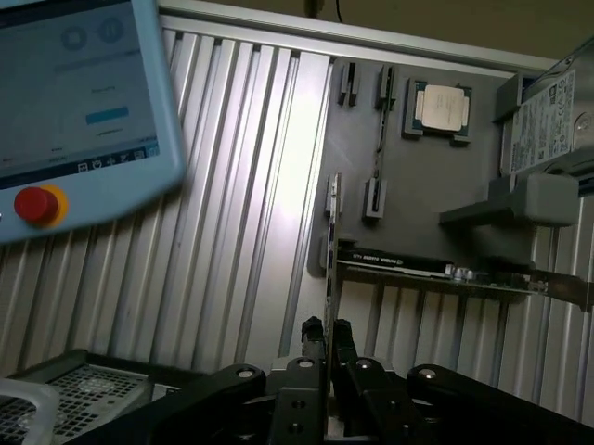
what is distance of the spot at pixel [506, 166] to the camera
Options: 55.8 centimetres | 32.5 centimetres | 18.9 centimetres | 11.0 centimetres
32.5 centimetres
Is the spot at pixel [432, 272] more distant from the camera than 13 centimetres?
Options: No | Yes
Yes
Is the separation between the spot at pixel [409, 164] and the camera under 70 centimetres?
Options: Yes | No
Yes
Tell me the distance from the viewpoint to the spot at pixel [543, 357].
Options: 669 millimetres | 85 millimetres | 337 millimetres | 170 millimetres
337 millimetres
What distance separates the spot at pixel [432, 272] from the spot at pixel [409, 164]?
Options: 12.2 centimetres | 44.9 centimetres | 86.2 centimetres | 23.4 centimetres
12.2 centimetres
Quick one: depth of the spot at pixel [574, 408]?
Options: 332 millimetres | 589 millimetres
332 millimetres
